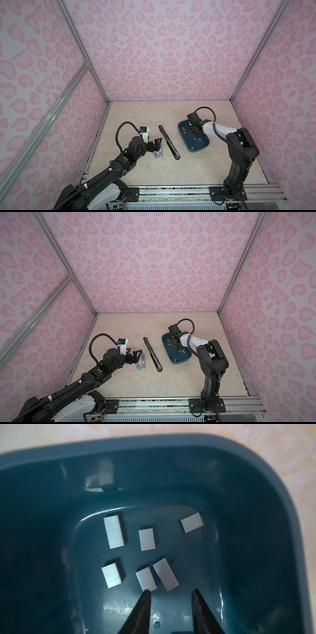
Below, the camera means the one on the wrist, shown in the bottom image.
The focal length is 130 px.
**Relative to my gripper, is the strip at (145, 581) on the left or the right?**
left

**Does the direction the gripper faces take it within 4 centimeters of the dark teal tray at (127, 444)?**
No.

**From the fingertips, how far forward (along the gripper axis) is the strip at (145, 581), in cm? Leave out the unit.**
1.8

